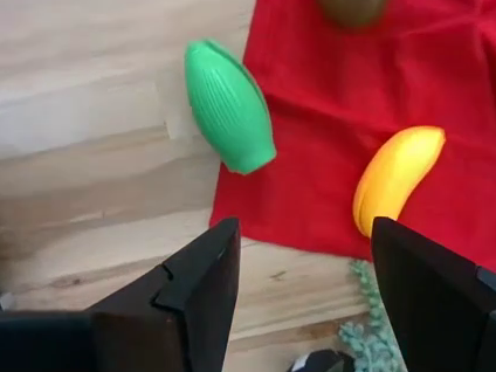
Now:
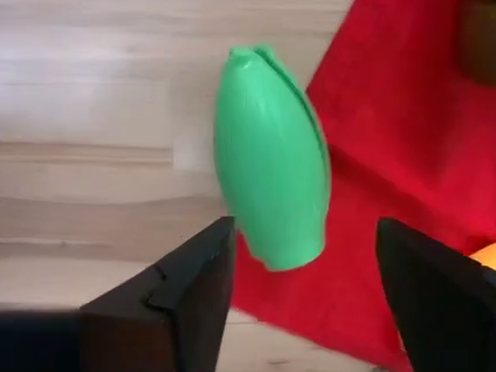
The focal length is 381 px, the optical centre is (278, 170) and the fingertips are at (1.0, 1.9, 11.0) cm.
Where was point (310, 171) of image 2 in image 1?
[253, 107]
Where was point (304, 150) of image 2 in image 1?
[247, 96]
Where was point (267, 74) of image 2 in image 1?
[211, 54]
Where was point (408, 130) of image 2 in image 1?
[313, 72]
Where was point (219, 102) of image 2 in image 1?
[187, 81]
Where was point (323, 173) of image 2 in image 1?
[262, 107]
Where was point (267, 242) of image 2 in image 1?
[237, 158]
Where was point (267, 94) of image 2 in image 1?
[215, 66]
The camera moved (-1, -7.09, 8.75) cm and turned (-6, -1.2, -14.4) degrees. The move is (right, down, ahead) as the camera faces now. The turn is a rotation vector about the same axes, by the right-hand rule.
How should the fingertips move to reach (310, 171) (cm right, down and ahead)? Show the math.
Same point in image 1: (253, 107)
Lens distortion: small
Corrected for the turn = (253, 107) rotated by (6, 1.2, 14.4) degrees = (282, 62)
Disparity in y = 62 − 171 = -109 px
Pixels from centre = 62 − 170 = -108 px
Depth = (focal length × move down − pixels from centre × move ahead) ÷ disparity = (381 × (-7.09) − (-108) × 8.75) ÷ (-109) = (-2701.29 − (-945)) ÷ (-109) = -1756.29 ÷ (-109) = 16.1 cm
Right of the camera = (x − centre x) × depth ÷ focal length = (310 − 278) × 16.1 ÷ 381 = 1.4 cm
Down from the camera = (y − centre y) × depth ÷ focal length = (171 − 170) × 16.1 ÷ 381 = 0.0 cm
Offset = (right, down, depth) − fingertips = (1.4, 0.0, 16.1) − (1.0, 1.9, 11.0) = (0.4, -1.9, 5.1) cm
Would closing now pinch that exact spot? no
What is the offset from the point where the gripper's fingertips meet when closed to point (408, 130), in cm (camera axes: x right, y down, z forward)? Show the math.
Same point in image 1: (313, 72)
Lens distortion: small
Corrected for the turn = (313, 72) rotated by (6, 1.2, 14.4) degrees = (351, 42)
Disparity in y = 42 − 130 = -88 px
Pixels from centre = 42 − 170 = -128 px
Depth = (focal length × move down − pixels from centre × move ahead) ÷ disparity = (381 × (-7.09) − (-128) × 8.75) ÷ (-88) = (-2701.29 − (-1120)) ÷ (-88) = -1581.29 ÷ (-88) = 18.0 cm
Right of the camera = (x − centre x) × depth ÷ focal length = (408 − 278) × 18.0 ÷ 381 = 6.1 cm
Down from the camera = (y − centre y) × depth ÷ focal length = (130 − 170) × 18.0 ÷ 381 = -1.9 cm
Offset = (right, down, depth) − fingertips = (6.1, -1.9, 18.0) − (1.0, 1.9, 11.0) = (5.1, -3.8, 7.0) cm
Would closing now pinch that exact spot? no
